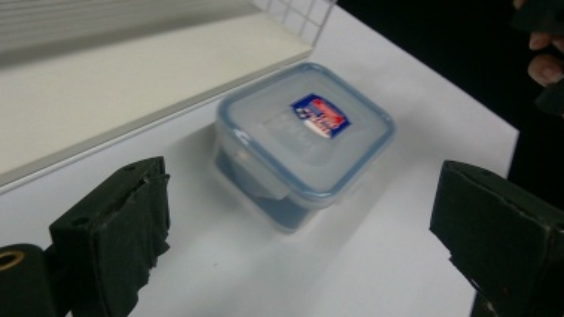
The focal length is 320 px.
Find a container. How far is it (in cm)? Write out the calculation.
Pixel: (304, 131)
Edges: (243, 89), (349, 185)
Size in pixels = sqrt((349 - 243)^2 + (185 - 89)^2) = 143 px
Actual size ≈ 9.3 cm
Depth = focal length * actual size / size in pixels = 320 * 9.3 / 143 = 20.8 cm
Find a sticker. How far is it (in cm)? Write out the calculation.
Pixel: (322, 116)
Edges: (303, 98), (337, 133)
Size in pixels = sqrt((337 - 303)^2 + (133 - 98)^2) = 49 px
Actual size ≈ 3.5 cm
Depth = focal length * actual size / size in pixels = 320 * 3.5 / 49 = 22.9 cm
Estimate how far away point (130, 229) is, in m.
0.075
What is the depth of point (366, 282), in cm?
21.1
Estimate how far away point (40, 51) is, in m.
0.225
